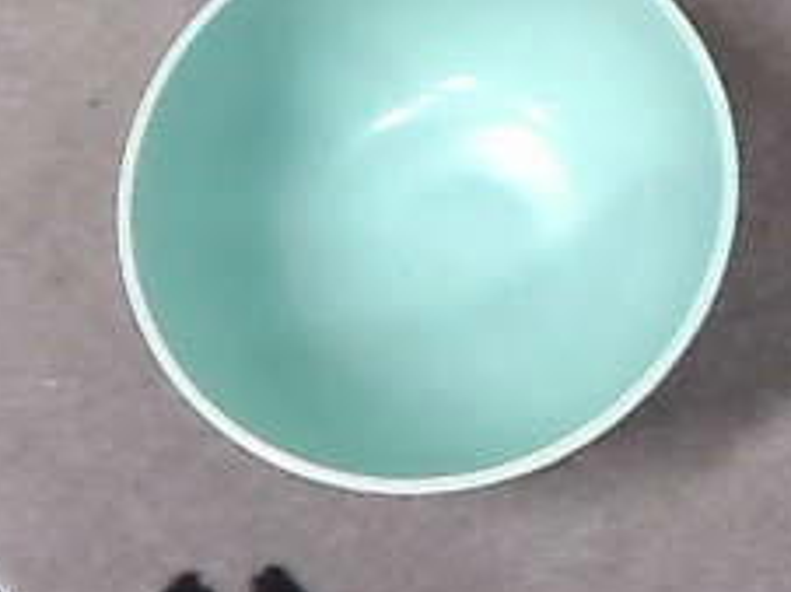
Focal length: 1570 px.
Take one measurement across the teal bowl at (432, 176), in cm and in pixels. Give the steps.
True size ≈ 11.8 cm
Edge pixels: (120, 197), (736, 197)
Size in pixels = 736 - 120 = 616 px
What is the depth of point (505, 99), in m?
0.346
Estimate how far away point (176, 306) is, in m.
0.319
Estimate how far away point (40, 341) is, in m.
0.378
